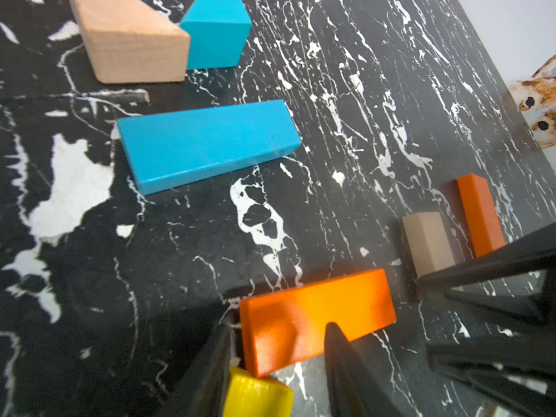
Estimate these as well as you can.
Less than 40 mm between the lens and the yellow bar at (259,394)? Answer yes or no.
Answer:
no
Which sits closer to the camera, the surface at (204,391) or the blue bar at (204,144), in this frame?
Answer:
the surface at (204,391)
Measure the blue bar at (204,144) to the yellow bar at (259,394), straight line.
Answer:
about 103 mm
